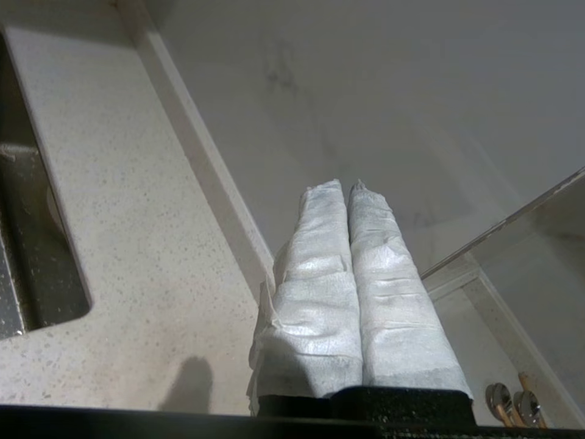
more distant: the point at (x=334, y=55) or the point at (x=142, y=86): the point at (x=142, y=86)
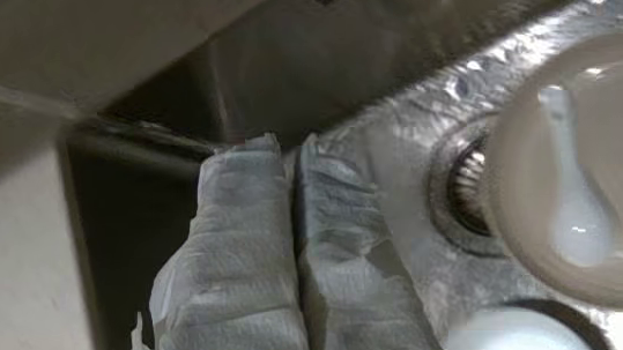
more distant: the point at (x=461, y=261) or the point at (x=219, y=49): the point at (x=461, y=261)
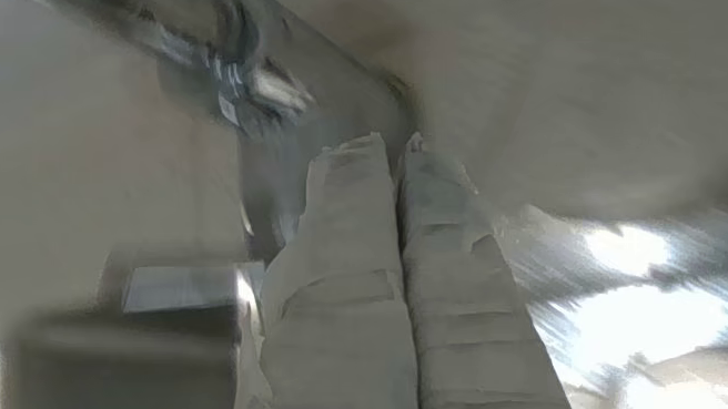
more distant: the point at (x=701, y=31) or the point at (x=109, y=164): the point at (x=109, y=164)
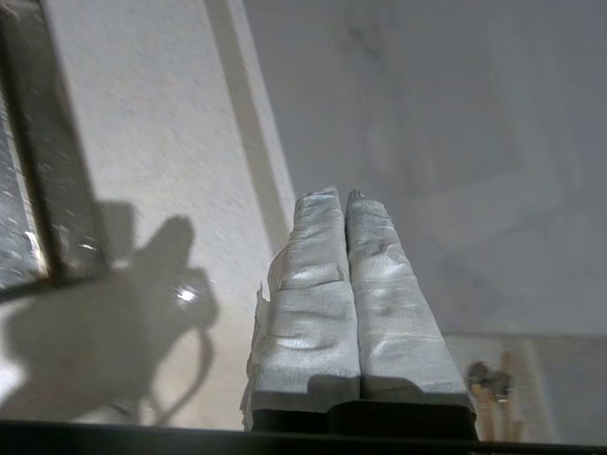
more distant: the point at (x=545, y=272) or the point at (x=270, y=128): the point at (x=270, y=128)
